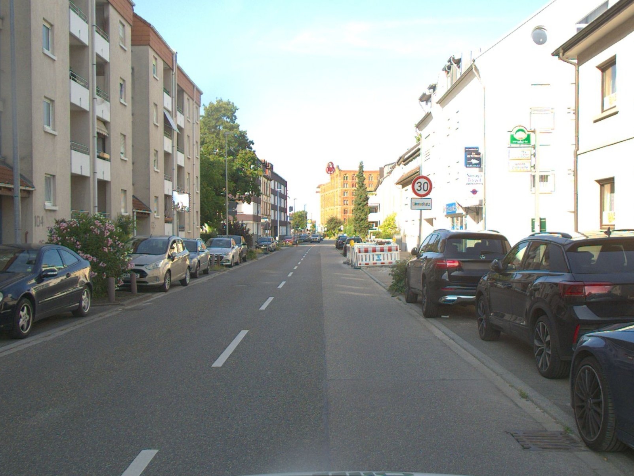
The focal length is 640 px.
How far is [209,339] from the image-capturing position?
9.60 metres

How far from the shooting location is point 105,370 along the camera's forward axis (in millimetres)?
7630

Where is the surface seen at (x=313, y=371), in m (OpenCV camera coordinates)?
(-0.04, 1.43, 7.21)

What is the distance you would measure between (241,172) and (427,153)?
113ft

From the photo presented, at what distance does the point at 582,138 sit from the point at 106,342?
15.9 meters

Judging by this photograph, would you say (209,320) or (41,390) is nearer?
(41,390)

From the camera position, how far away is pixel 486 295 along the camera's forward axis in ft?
31.6

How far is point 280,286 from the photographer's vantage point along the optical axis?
64.3 feet

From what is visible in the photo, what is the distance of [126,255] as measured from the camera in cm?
1602

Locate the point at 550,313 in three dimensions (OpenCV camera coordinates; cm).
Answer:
(259, 79, 706)

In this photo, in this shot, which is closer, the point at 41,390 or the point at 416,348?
the point at 41,390

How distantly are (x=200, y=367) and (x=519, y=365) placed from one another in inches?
149

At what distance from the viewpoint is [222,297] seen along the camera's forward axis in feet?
53.6

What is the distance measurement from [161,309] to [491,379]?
877 centimetres

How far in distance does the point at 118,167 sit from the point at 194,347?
25.7 metres

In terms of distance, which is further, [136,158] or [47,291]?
[136,158]

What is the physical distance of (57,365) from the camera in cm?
806

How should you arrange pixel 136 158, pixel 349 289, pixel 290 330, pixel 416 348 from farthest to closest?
pixel 136 158
pixel 349 289
pixel 290 330
pixel 416 348

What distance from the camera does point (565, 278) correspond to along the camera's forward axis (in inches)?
267

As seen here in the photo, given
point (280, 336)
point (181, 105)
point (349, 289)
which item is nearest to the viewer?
point (280, 336)

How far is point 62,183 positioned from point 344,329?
18.7 metres

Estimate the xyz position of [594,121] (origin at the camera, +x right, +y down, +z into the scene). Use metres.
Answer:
(8.27, -3.31, 18.93)

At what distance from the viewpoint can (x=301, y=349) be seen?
865 centimetres
